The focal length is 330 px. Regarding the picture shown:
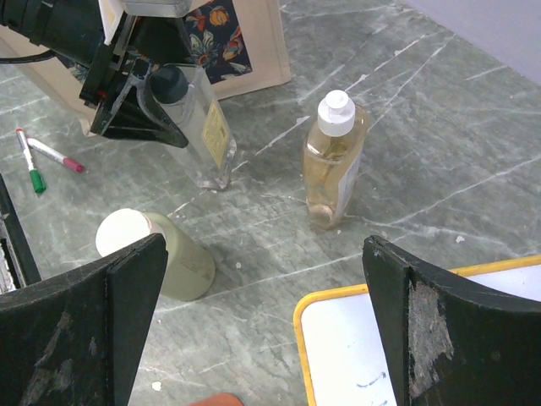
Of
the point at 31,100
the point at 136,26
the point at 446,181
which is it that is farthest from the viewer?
the point at 31,100

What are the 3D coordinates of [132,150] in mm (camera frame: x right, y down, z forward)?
(-222, -77, 508)

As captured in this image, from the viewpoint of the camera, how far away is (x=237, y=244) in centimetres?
42.4

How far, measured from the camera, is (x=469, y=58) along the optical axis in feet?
1.63

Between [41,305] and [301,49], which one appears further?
[301,49]

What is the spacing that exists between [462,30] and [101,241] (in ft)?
1.90

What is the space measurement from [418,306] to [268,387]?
313mm

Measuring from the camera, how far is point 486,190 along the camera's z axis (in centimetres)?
41.0

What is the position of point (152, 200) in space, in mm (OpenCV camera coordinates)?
(-175, -1, 467)

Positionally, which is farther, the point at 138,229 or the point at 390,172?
the point at 390,172

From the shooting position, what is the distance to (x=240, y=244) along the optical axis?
424mm

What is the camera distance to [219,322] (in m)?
0.39

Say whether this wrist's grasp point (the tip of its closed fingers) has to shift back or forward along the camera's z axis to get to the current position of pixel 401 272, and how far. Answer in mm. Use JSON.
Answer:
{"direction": "back", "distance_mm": 43}

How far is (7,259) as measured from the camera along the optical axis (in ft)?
1.51

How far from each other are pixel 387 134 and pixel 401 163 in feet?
0.16

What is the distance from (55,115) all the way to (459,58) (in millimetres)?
662

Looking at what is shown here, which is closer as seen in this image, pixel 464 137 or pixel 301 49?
pixel 464 137

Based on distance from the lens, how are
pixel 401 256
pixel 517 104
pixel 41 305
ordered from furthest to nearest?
pixel 517 104 > pixel 401 256 > pixel 41 305

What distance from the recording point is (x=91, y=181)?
19.48 inches

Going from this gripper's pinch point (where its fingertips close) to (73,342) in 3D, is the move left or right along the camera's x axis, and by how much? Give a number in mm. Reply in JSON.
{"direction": "left", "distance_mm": 45}

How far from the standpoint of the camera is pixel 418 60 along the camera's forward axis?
0.51 metres

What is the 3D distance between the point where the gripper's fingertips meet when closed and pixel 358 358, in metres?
0.16

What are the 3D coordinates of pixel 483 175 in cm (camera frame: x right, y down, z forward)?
(26.3, -3.2, 41.9)

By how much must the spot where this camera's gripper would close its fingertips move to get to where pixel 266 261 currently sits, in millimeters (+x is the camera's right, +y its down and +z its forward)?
(-9, 58, 260)

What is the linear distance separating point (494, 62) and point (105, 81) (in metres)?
0.52

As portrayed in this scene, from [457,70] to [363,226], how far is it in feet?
0.94

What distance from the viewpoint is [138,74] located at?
226mm
